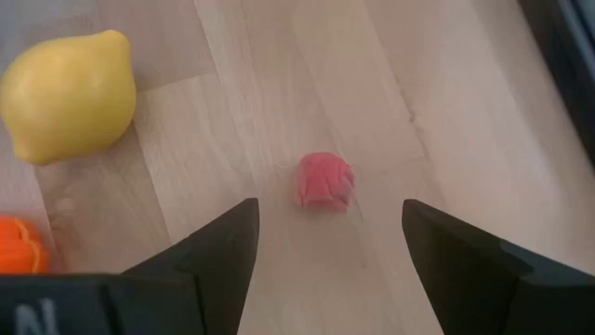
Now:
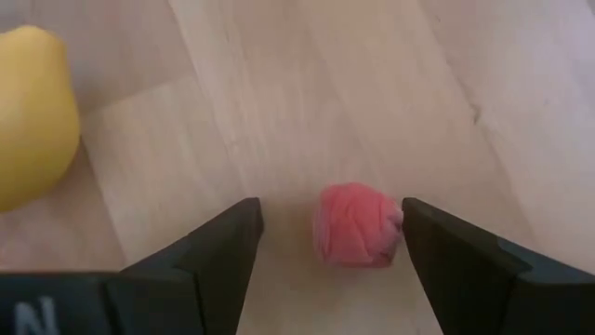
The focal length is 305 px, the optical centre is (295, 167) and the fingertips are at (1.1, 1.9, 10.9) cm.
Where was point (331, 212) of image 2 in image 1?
[307, 170]
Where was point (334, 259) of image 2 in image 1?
[308, 199]
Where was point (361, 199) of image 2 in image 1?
[327, 162]
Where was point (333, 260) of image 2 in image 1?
[308, 200]
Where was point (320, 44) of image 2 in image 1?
[307, 58]
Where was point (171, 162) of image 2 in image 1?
[195, 134]
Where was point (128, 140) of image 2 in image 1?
[165, 115]
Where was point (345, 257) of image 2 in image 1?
[316, 198]
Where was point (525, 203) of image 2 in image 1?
[441, 180]
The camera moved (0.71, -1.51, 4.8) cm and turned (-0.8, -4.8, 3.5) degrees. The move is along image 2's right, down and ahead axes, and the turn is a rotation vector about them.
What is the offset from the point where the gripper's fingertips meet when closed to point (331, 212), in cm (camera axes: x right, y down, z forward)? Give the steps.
In image 1: (307, 170)
Lens distortion: small
With the camera's turn undone = (307, 170) rotated by (0.8, 4.8, -3.5) degrees = (333, 164)
Parallax in y = 164 - 212 = -48 px
Pixels from centre = 164 - 167 = -3 px
Depth = (focal length * move down - pixels from centre * move ahead) / parallax = (305 * (-1.51) - (-3) * 4.8) / (-48) = (-460.55 - (-14.4)) / (-48) = -446.15 / (-48) = 9.3 cm
Right of the camera = (x - centre x) * depth / focal length = (331 - 295) * 9.3 / 305 = 1.1 cm
Down from the camera = (y - centre y) * depth / focal length = (212 - 167) * 9.3 / 305 = 1.4 cm
From the fingertips = (right, down, depth) - fingertips = (1.1, 1.4, 9.3) - (1.1, 1.9, 10.9) = (0.0, -0.5, -1.6) cm
Between the fingers? yes
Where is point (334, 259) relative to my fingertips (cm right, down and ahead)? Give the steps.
In image 1: (308, 199)
Lens distortion: small
With the camera's turn undone = (308, 199) rotated by (0.8, 4.8, -3.5) degrees = (336, 193)
Parallax in y = 193 - 259 = -66 px
Pixels from centre = 193 - 167 = 26 px
Depth = (focal length * move down - pixels from centre * move ahead) / parallax = (305 * (-1.51) - 26 * 4.8) / (-66) = (-460.55 - 124.8) / (-66) = -585.35 / (-66) = 8.9 cm
Right of the camera = (x - centre x) * depth / focal length = (334 - 295) * 8.9 / 305 = 1.1 cm
Down from the camera = (y - centre y) * depth / focal length = (259 - 167) * 8.9 / 305 = 2.7 cm
From the fingertips = (right, down, depth) - fingertips = (1.1, 2.7, 8.9) - (1.1, 1.9, 10.9) = (0.0, 0.8, -2.0) cm
Between the fingers? yes
